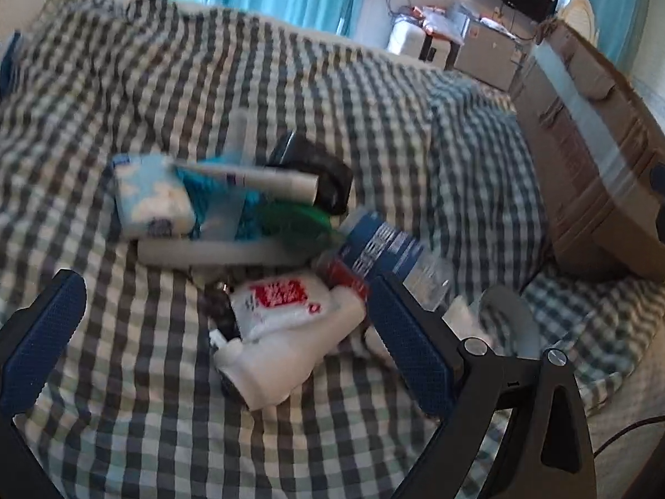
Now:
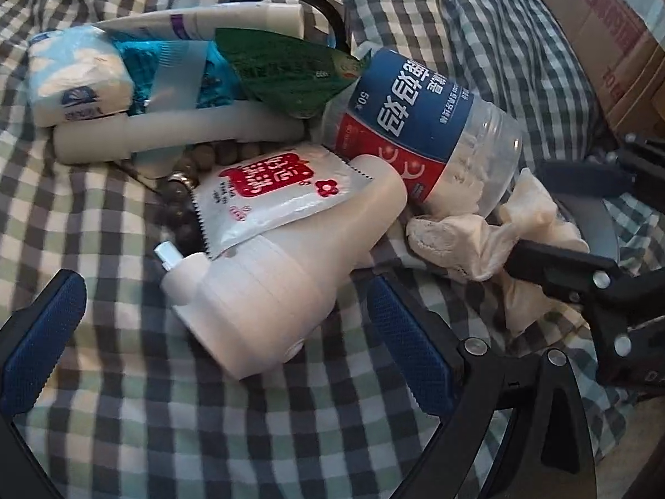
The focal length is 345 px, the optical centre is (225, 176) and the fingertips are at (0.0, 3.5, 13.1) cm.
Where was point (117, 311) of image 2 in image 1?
[180, 367]
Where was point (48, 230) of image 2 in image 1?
[132, 310]
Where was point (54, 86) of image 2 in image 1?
[142, 214]
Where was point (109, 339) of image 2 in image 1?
[174, 384]
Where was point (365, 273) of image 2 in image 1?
[333, 358]
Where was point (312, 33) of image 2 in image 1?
[321, 198]
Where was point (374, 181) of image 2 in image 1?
[342, 307]
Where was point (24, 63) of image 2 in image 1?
[106, 176]
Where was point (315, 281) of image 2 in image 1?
[301, 361]
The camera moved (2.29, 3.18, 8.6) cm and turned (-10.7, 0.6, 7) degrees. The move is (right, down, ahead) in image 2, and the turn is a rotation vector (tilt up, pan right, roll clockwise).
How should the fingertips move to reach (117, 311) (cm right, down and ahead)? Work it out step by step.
In image 1: (180, 367)
Lens distortion: too large to triangulate
Depth by eye ~ 11.6 cm
Right of the camera ~ -4.0 cm
Down from the camera ~ 5.0 cm
From the fingertips = (right, down, depth) - fingertips = (-4.0, 5.0, 11.6) - (0.0, 3.5, 13.1) = (-4.0, 1.5, -1.5) cm
Between the fingers? maybe
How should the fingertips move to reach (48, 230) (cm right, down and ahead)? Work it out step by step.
In image 1: (132, 310)
Lens distortion: too large to triangulate
Depth by eye ~ 13.4 cm
Right of the camera ~ -7.6 cm
Down from the camera ~ 2.3 cm
From the fingertips = (right, down, depth) - fingertips = (-7.6, 2.3, 13.4) - (0.0, 3.5, 13.1) = (-7.6, -1.2, 0.3) cm
Between the fingers? no
